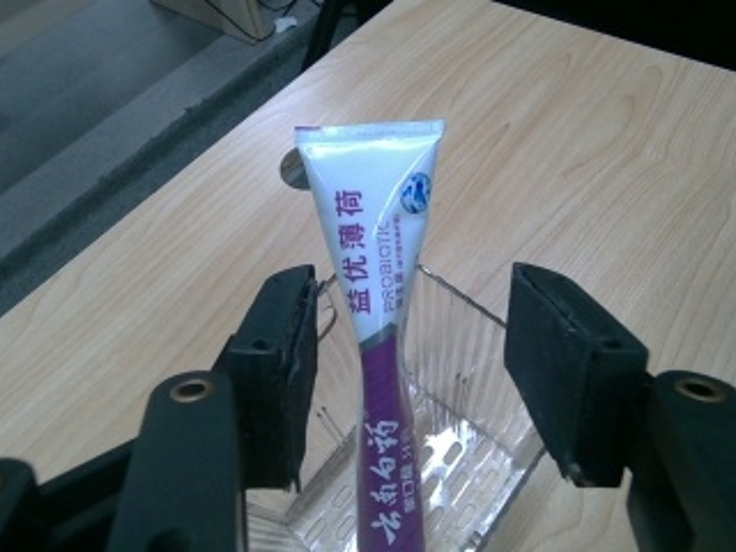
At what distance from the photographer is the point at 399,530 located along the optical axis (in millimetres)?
178

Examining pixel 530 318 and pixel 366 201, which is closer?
pixel 530 318

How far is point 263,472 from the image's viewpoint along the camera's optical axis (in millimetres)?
77

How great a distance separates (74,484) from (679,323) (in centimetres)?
29.7

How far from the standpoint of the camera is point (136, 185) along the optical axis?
123.3 cm

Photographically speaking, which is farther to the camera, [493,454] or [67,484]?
[493,454]

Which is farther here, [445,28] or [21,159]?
[21,159]

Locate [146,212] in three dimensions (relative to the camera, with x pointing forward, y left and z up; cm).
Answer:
(36.2, 16.3, 4.7)

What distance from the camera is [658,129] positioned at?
1.150 feet

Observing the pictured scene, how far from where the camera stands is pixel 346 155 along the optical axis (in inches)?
5.97

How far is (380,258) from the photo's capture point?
0.15 m

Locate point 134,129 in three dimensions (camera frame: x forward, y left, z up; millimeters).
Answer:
(1323, 629, 394)

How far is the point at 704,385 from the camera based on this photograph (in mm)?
67

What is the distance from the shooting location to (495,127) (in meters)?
0.37

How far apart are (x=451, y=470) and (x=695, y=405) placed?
198mm

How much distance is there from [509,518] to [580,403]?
0.19 meters

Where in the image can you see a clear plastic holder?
[449, 424]

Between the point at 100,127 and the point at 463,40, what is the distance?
1.24 metres
